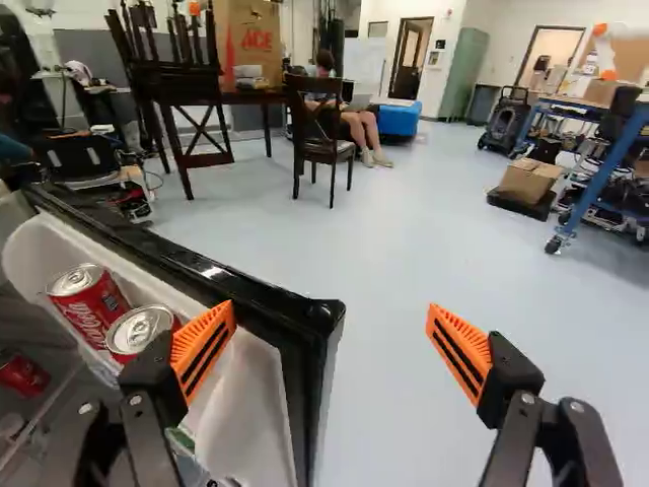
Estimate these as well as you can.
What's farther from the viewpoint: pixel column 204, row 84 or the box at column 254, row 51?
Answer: the box at column 254, row 51
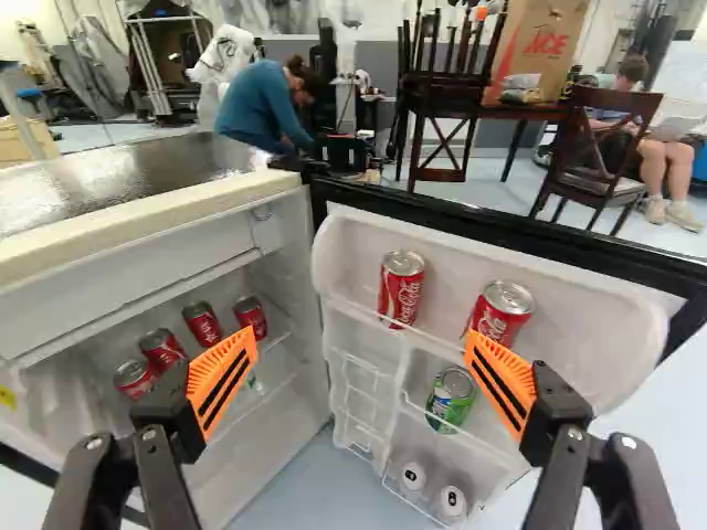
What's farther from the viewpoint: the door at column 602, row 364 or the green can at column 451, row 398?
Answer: the green can
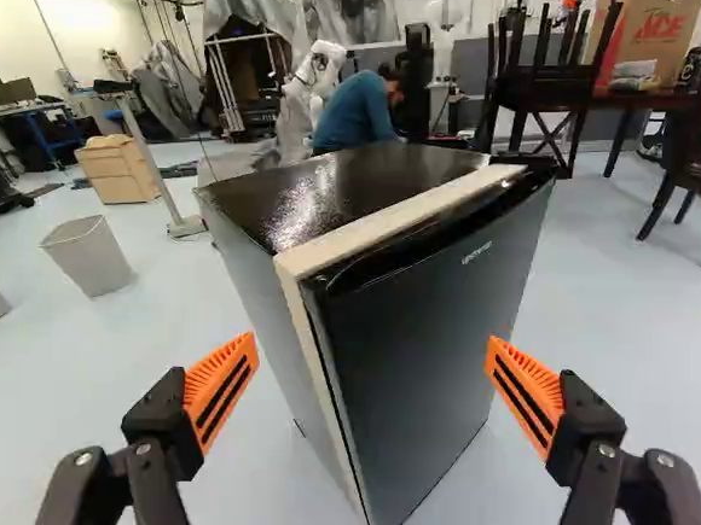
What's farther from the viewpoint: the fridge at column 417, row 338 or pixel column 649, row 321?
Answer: pixel column 649, row 321
